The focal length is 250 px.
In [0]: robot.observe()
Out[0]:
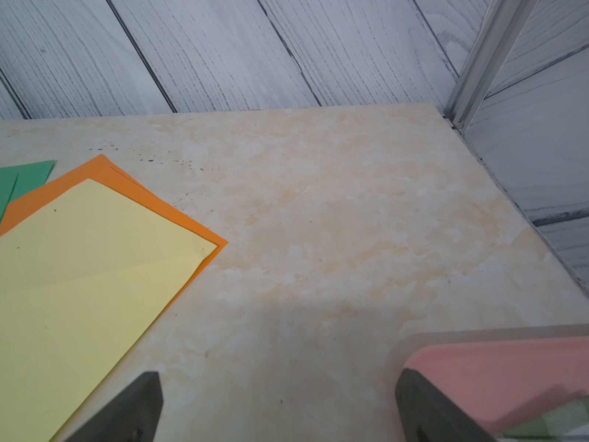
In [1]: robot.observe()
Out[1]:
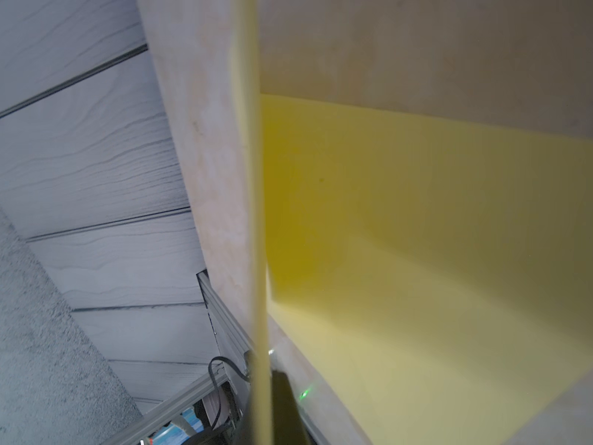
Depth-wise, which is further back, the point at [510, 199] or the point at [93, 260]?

the point at [93, 260]

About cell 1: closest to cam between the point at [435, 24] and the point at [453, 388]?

the point at [435, 24]

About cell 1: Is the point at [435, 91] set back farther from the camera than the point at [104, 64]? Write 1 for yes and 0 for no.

0

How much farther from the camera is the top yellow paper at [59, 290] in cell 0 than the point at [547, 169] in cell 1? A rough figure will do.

0.11 metres

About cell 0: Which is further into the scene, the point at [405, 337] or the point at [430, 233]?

the point at [430, 233]

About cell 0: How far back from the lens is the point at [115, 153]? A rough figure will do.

0.29 metres

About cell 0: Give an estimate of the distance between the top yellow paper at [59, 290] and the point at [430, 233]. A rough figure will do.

0.31 metres

